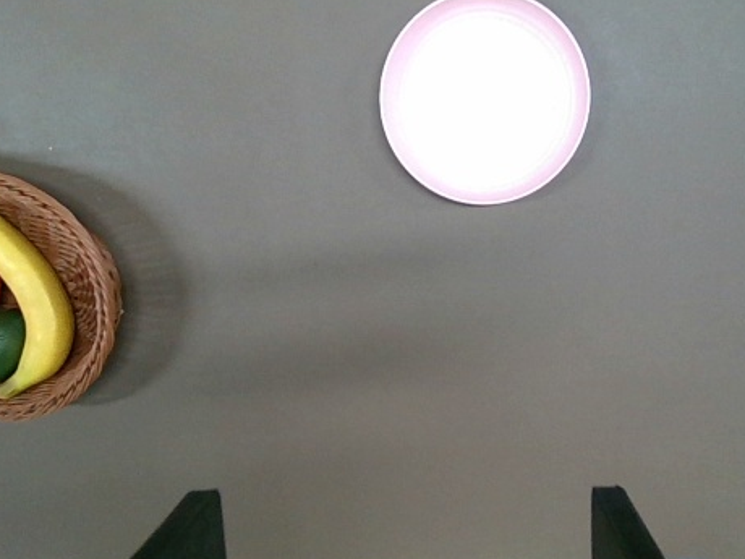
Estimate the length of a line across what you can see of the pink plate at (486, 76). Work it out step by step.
Physical size: about 19.4 cm
Edges: (381, 96), (588, 96)
Size in pixels = 588 - 381 = 207 px
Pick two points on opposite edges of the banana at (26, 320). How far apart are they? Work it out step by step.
Physical size: about 16.1 cm
Edges: (3, 219), (40, 380)
Size in pixels = sqrt((40 - 3)^2 + (380 - 219)^2) = 165 px
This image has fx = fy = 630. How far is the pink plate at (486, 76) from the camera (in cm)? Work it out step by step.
Depth = focal length * physical size / size in pixels = 630 * 19.4 / 207 = 59.0 cm
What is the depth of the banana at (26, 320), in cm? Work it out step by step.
Depth = focal length * physical size / size in pixels = 630 * 16.1 / 165 = 61.5 cm
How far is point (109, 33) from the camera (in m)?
0.605
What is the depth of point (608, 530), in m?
0.132
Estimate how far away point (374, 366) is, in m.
0.661
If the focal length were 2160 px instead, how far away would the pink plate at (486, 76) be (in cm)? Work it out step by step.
Depth = focal length * physical size / size in pixels = 2160 * 19.4 / 207 = 202.4 cm
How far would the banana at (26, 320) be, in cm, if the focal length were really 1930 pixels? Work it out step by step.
Depth = focal length * physical size / size in pixels = 1930 * 16.1 / 165 = 188.3 cm
